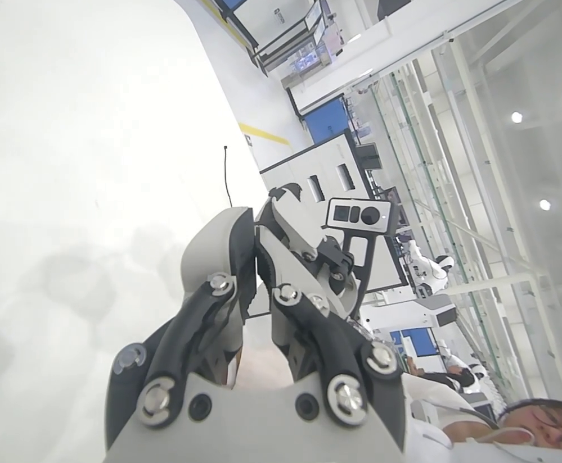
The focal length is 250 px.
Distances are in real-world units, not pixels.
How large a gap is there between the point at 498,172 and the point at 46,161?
14.838 feet

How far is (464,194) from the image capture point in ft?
13.167

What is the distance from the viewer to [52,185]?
0.168 metres

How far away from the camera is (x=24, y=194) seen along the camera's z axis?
0.496 ft

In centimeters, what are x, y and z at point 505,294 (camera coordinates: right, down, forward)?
(322.8, 89.4, 415.6)

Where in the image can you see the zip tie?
(226, 172)

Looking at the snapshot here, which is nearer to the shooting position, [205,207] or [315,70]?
[205,207]

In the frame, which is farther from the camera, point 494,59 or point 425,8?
point 494,59

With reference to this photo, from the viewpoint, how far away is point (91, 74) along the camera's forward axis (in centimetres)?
22.7

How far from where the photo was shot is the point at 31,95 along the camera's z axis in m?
0.169

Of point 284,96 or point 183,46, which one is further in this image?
point 284,96

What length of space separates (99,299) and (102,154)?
13.3 cm

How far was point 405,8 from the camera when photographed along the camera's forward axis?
2.449 m

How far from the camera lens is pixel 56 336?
0.498ft

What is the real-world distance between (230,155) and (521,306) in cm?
509.3

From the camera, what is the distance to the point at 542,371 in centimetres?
422.5

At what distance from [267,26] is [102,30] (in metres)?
2.663

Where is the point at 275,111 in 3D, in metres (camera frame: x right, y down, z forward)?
(-0.072, -1.230, 2.491)
